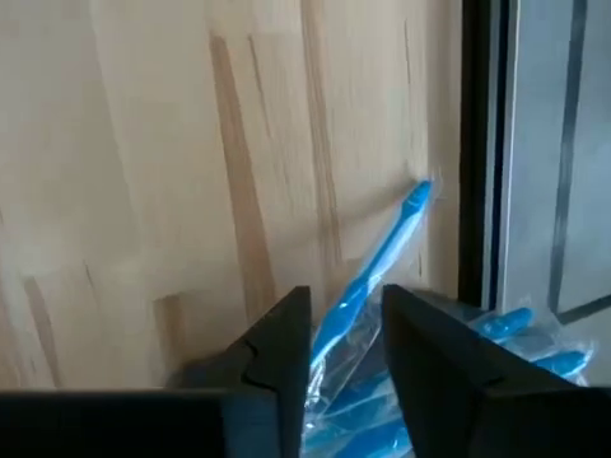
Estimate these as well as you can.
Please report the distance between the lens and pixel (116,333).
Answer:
0.190 m
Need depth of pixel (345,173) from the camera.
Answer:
0.218 m
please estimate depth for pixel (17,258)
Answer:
0.167 m
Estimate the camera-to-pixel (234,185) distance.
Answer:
0.196 m
